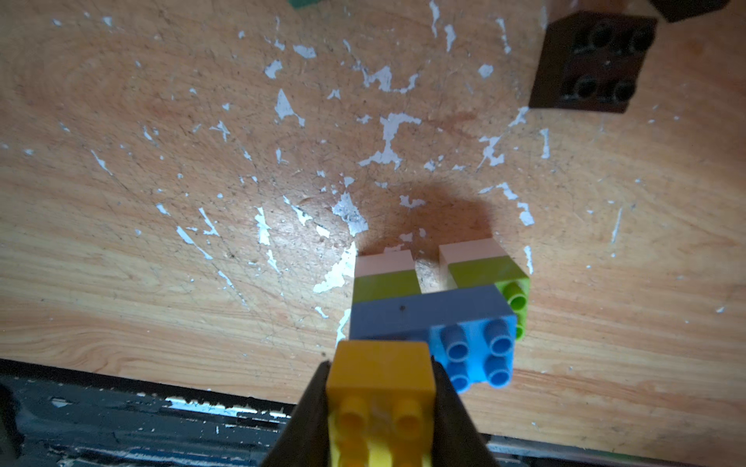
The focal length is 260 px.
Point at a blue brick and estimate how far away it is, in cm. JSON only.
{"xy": [464, 322], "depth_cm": 9.8}
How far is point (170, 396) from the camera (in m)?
0.191
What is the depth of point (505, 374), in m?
0.107
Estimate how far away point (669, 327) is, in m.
0.181
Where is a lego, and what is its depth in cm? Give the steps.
Pixel: (382, 378)
Edge pixels: (327, 403), (434, 403)
Apparent span = 434 - 327 = 107 px
Physical span ≈ 3.0 cm
Distance from the camera = focal length × physical span / apparent span = 260 × 3.0 / 107 = 7.3 cm
